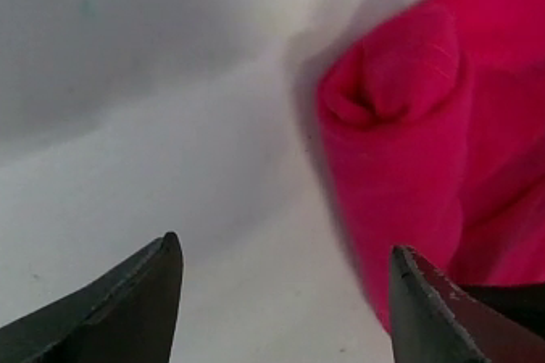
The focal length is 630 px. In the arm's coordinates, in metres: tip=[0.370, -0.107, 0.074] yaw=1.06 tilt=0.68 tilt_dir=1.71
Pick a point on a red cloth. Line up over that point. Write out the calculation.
Red cloth: pixel (513, 128)
Going straight down, the gripper lands at: (184, 157)
Gap right in the image ≈ 0.146 m
Gap up in the image ≈ -0.021 m, ignoring height (the point only appears above the landing spot because of the viewpoint)
Image right, in the arm's axes = (cos(yaw), sin(yaw)) = (cos(1.06), sin(1.06)) = (0.489, 0.872)
Image up, in the arm's axes = (-sin(yaw), cos(yaw)) = (-0.872, 0.489)
Move = gap right × image right + gap up × image up = 0.146 × (0.489, 0.872) + (-0.021) × (-0.872, 0.489) = (0.090, 0.117) m
Goal = tip + move = (0.370, -0.107) + (0.090, 0.117) = (0.460, 0.010) m
Distance to move = √(0.090² + 0.117²) = 0.148 m
Already lined up (within 0.02 m)? 0.148 ≥ 0.02, so no
